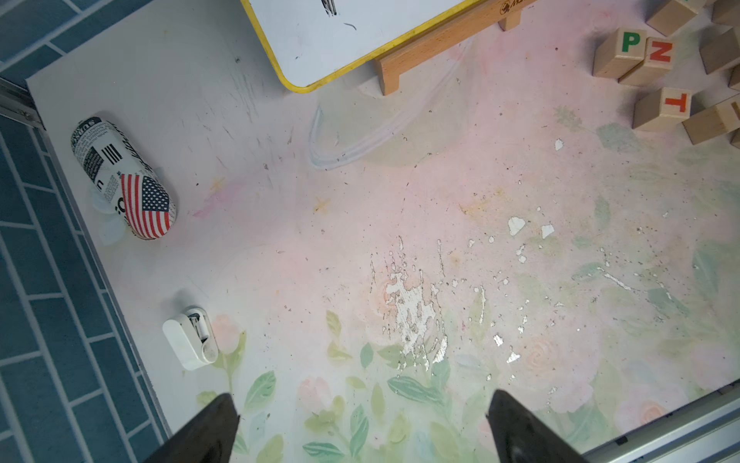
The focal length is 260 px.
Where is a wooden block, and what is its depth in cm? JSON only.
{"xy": [620, 53], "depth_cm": 26.7}
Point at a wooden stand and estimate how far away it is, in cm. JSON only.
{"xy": [402, 58], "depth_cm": 25.7}
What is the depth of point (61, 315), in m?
0.32
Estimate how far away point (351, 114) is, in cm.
31.5
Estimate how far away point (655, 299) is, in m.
0.29
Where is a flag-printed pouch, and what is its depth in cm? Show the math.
Position in the image: (124, 179)
Edges: (79, 123), (166, 232)
Size in pixels = √((166 - 79)² + (232 - 123)²) = 139 px
Real size ≈ 16.0 cm
Depth = focal length × real size / size in pixels = 260 × 16.0 / 139 = 29.9 cm
